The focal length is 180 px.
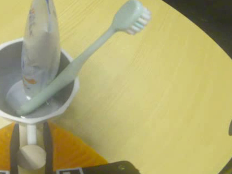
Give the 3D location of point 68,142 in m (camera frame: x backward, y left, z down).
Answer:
(-0.117, 0.029, 0.045)

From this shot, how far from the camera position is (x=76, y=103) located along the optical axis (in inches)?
9.37

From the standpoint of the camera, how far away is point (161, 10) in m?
0.35

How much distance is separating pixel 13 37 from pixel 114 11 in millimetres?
194

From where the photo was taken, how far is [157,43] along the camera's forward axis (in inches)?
12.45

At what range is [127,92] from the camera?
0.27 m

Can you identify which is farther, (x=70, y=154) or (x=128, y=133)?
(x=128, y=133)

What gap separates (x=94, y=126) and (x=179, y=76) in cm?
18.1

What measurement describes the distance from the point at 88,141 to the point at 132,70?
13.6 centimetres

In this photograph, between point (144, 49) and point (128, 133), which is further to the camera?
point (144, 49)

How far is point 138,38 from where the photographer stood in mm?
303

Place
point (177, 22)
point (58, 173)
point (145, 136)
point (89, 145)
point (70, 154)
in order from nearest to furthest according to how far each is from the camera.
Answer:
point (58, 173) < point (70, 154) < point (89, 145) < point (145, 136) < point (177, 22)

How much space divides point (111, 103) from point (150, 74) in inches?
3.40

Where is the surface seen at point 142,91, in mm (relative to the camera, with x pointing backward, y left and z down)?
(-278, -42, 9)

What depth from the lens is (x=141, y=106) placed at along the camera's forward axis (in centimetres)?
27.1

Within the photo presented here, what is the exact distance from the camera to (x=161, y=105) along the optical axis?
0.28m

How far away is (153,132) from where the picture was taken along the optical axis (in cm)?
26.7
